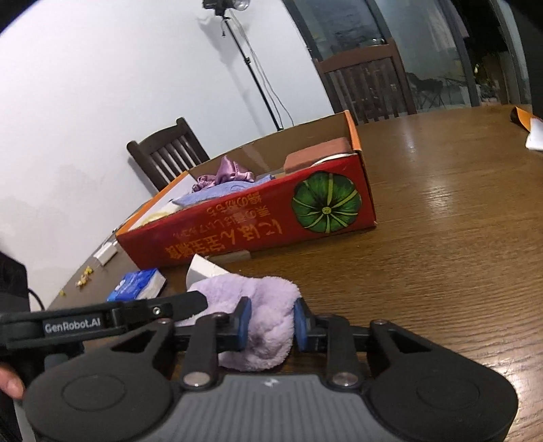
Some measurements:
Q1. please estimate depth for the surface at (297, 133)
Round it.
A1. Estimated at 39 cm.

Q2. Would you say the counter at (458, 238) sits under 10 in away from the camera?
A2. Yes

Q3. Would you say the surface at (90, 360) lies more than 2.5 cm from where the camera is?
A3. Yes

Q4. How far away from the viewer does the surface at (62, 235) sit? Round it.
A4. 58 cm.

